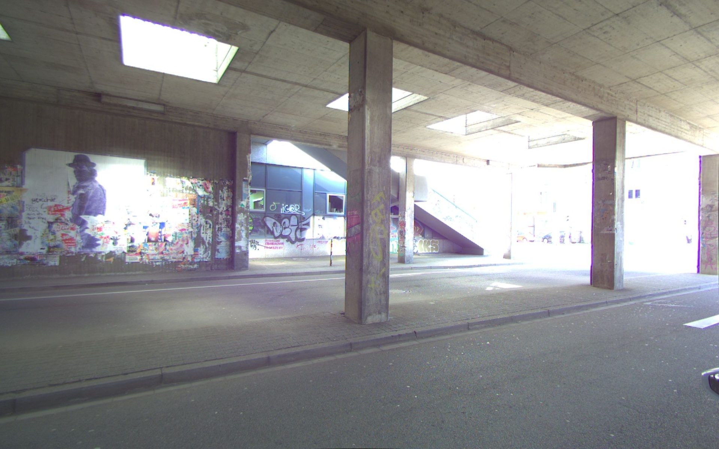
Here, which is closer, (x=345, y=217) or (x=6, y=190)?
(x=345, y=217)

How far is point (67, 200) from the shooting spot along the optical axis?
1007cm

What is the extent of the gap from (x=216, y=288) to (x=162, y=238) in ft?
13.1

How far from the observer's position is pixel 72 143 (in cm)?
1012

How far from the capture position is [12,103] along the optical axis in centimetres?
947

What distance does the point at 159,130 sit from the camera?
11.2 m

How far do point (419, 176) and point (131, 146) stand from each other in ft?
37.2

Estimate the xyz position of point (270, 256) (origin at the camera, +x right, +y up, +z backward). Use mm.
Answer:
(-4019, -1246, -16090)

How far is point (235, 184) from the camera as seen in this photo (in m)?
12.2

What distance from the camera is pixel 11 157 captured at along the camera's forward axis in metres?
9.49

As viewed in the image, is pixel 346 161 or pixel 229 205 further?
pixel 229 205

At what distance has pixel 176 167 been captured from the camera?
37.6 ft

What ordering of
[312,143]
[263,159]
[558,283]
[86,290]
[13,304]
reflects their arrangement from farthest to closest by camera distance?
[263,159]
[312,143]
[558,283]
[86,290]
[13,304]

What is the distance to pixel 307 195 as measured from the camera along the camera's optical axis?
17.5 metres

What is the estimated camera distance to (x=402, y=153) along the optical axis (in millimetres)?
15819

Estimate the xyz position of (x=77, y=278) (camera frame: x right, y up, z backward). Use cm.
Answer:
(-733, -126, -950)

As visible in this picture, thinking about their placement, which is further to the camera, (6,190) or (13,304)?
(6,190)

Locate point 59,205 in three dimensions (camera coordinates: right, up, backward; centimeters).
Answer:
(-821, 55, -1001)

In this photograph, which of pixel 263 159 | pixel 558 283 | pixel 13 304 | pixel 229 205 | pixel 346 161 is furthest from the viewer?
pixel 263 159

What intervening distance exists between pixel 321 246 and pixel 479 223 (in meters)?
11.2

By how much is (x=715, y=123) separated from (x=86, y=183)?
19.0 m

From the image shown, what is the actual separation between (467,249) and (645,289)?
13342mm

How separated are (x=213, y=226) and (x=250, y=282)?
329cm
